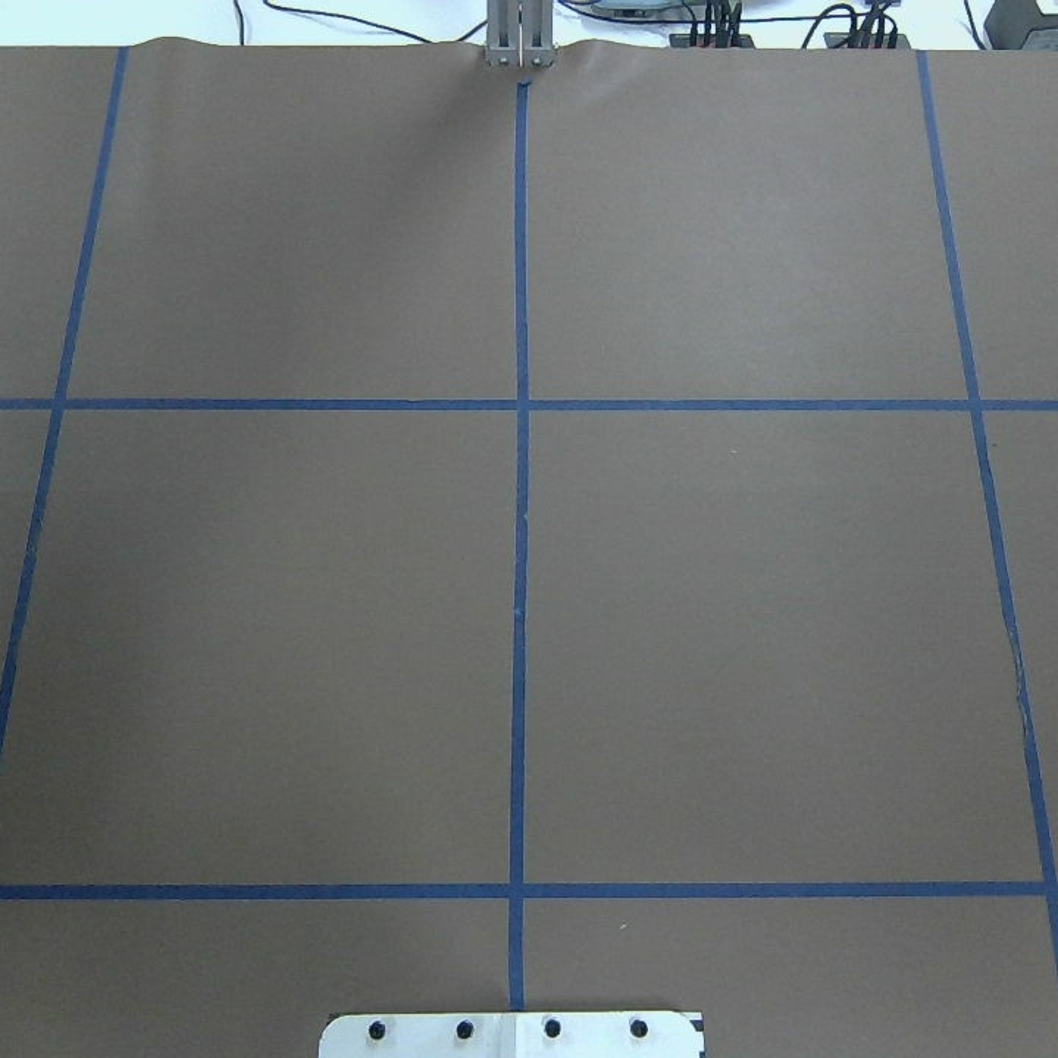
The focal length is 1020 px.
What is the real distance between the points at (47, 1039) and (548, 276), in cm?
72.7
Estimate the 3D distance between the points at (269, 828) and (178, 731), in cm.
10.6
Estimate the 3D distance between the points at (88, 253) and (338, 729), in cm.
50.9
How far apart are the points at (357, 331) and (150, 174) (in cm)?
26.8
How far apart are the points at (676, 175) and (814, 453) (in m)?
0.31
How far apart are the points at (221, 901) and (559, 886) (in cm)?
25.1
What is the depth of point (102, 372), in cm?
90.3
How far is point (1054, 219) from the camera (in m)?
0.98
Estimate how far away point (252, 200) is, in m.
0.98
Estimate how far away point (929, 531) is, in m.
0.86
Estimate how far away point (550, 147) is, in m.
1.00
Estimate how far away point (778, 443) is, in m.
0.89
